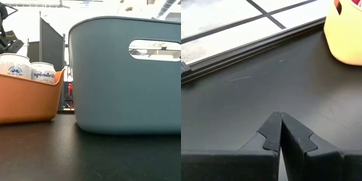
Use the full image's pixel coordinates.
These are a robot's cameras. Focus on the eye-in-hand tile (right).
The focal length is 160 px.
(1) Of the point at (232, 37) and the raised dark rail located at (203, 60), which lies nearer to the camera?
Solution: Depth-wise, of the point at (232, 37) and the raised dark rail located at (203, 60), the nearer is the raised dark rail located at (203, 60).
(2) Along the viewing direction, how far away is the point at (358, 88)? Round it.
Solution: The point at (358, 88) lies at roughly 32 centimetres from the camera.
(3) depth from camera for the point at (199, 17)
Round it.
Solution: The estimated depth of the point at (199, 17) from the camera is 177 centimetres.
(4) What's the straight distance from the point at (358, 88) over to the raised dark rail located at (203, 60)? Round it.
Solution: Going straight from the point at (358, 88) to the raised dark rail located at (203, 60) covers 30 centimetres.
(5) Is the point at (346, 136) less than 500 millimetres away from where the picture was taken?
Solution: yes
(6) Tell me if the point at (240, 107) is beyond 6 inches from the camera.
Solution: yes
